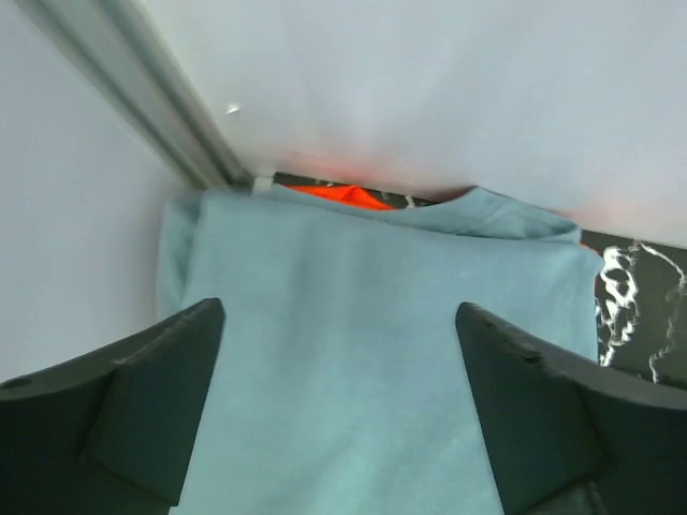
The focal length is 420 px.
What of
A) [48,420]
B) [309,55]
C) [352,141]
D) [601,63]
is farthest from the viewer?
[352,141]

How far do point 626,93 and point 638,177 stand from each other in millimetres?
79

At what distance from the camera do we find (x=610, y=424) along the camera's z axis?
67 mm

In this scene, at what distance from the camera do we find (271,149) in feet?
0.98

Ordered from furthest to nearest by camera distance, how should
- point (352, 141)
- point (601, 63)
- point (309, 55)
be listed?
point (352, 141), point (309, 55), point (601, 63)

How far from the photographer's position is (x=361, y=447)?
0.26 meters

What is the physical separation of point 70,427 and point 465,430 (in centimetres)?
23.3

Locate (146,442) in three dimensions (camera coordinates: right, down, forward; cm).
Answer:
(-4.6, 4.2, 9.5)

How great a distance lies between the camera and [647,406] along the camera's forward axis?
0.207ft

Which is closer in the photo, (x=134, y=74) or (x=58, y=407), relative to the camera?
(x=58, y=407)

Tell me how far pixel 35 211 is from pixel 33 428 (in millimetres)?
152

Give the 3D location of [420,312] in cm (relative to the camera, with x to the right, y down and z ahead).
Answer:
(4.8, 3.3, 26.8)

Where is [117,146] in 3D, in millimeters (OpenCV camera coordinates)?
(-121, -61, 220)

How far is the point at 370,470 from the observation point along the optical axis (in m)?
0.26

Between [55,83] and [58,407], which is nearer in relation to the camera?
[58,407]

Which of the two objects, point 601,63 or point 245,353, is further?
point 245,353

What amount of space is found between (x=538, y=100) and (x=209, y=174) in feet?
0.71

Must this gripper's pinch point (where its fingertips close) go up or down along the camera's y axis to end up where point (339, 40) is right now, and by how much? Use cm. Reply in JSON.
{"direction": "up", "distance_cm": 11.6}

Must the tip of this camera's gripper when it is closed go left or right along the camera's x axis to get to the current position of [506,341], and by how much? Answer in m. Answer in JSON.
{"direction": "right", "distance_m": 0.045}

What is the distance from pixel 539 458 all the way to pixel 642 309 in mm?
268

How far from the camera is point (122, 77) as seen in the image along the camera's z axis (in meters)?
0.20

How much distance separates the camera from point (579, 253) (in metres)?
0.28

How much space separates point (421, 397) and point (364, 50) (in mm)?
197

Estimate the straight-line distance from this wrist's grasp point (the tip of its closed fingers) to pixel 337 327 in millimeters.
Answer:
123

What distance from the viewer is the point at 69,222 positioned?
19.8 centimetres

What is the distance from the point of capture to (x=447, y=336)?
26.5 centimetres

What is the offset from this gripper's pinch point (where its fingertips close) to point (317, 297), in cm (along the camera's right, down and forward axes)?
(-1.6, 0.4, 12.5)
